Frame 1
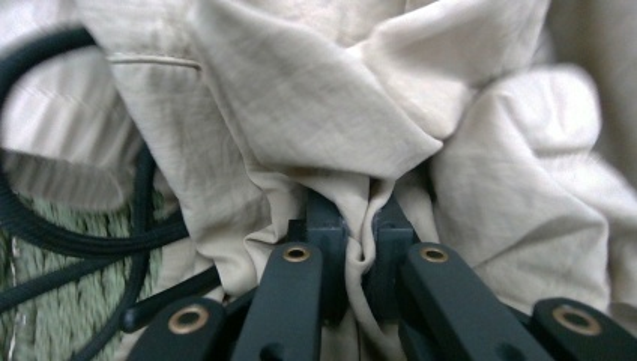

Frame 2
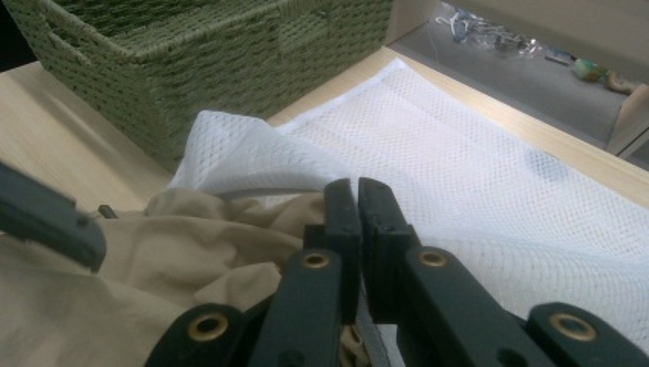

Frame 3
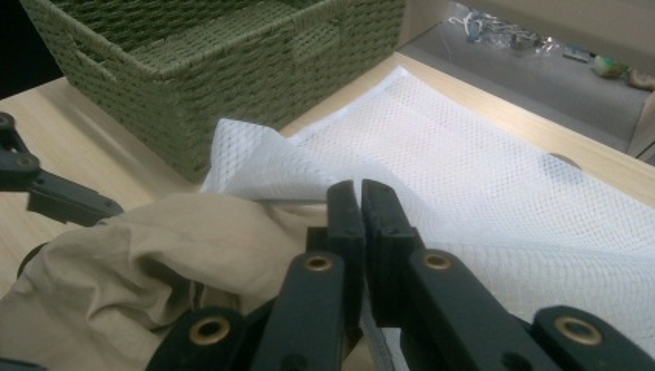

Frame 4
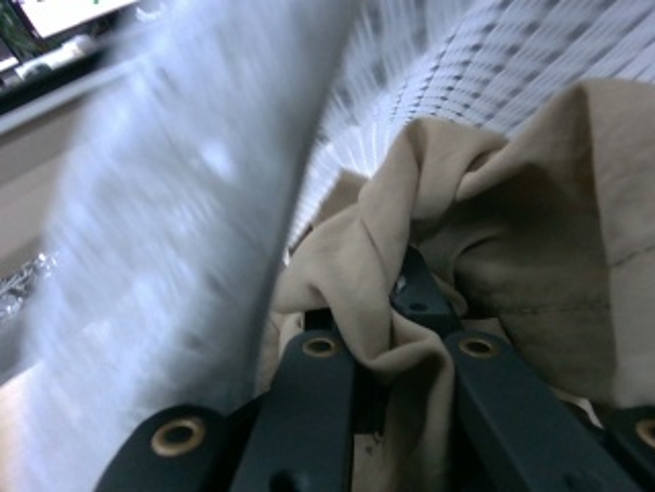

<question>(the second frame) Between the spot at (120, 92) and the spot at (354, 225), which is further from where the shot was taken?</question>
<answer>The spot at (120, 92), I'd say.</answer>
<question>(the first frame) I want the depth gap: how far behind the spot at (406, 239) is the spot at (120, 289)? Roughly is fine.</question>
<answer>The spot at (120, 289) is 8 centimetres farther back.</answer>
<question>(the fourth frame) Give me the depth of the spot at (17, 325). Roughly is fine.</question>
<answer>Maybe 170 centimetres.</answer>
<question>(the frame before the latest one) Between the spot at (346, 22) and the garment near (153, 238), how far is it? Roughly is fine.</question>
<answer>Somewhere around 34 centimetres.</answer>
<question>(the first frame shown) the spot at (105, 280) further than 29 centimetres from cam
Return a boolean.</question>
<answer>False</answer>
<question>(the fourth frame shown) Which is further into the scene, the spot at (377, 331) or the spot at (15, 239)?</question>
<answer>The more distant is the spot at (15, 239).</answer>
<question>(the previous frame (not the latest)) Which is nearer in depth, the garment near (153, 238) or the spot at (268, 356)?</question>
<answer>It's the spot at (268, 356).</answer>
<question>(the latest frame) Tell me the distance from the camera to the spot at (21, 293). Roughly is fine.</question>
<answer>About 188 centimetres.</answer>
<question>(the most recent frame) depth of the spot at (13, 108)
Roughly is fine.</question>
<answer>That's 120 centimetres.</answer>
